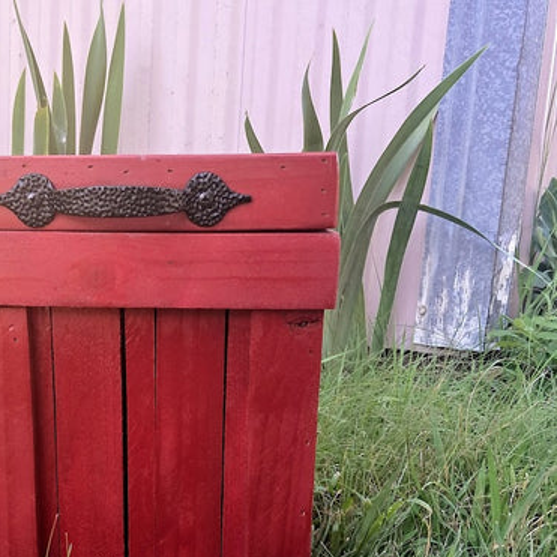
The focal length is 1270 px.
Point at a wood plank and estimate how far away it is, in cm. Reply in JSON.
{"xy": [243, 174], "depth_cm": 105.1}
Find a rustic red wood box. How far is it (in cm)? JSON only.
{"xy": [140, 388], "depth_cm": 112.0}
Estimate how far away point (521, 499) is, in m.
1.227
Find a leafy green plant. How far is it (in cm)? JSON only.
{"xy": [370, 192], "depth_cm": 181.1}
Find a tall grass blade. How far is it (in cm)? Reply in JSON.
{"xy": [365, 209], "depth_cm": 181.8}
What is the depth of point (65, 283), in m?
1.081
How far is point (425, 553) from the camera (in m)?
1.235
